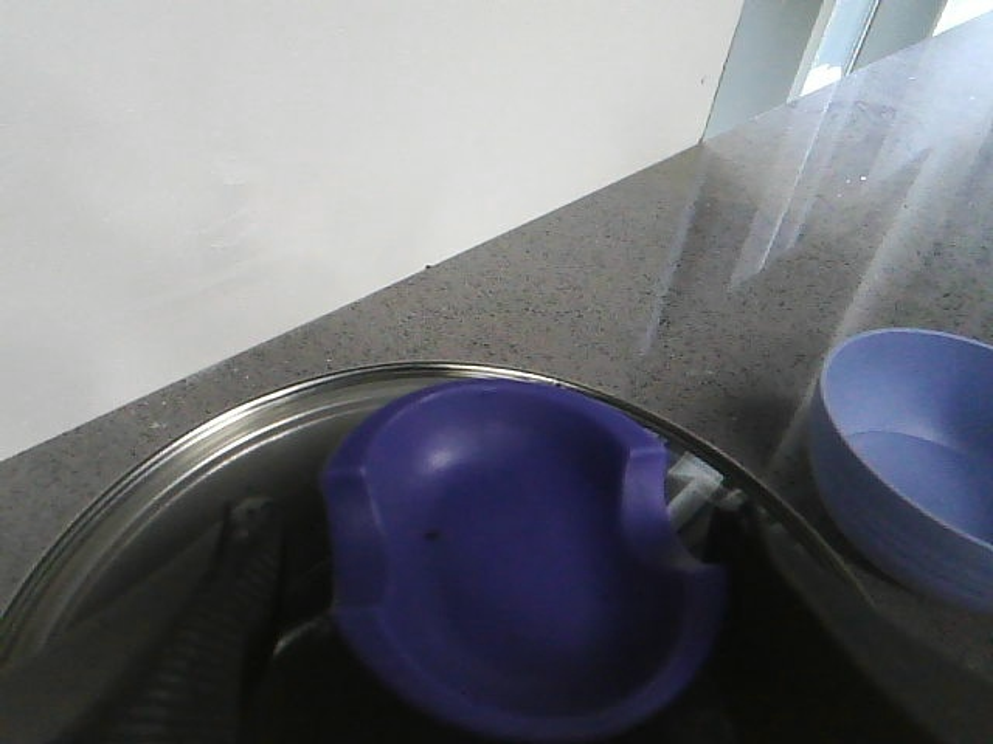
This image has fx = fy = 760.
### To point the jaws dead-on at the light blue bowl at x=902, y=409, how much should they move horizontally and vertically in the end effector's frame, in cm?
21.0 centimetres to the right / 9.9 centimetres down

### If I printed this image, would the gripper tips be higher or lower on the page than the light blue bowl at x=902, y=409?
Lower

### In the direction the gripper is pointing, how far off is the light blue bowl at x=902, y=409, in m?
Approx. 0.256 metres

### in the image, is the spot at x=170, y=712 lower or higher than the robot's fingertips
Lower

